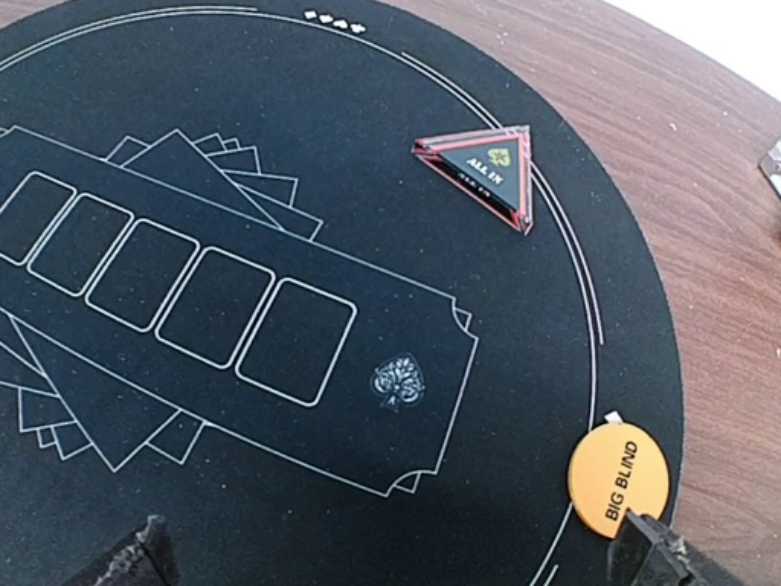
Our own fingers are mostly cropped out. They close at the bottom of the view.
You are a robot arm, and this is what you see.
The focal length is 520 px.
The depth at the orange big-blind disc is 7.3 in.
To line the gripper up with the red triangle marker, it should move 1.7 in to the right and 1.4 in up.
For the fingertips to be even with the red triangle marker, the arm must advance 7.3 in.
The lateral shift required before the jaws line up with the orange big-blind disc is 3.5 in to the right.
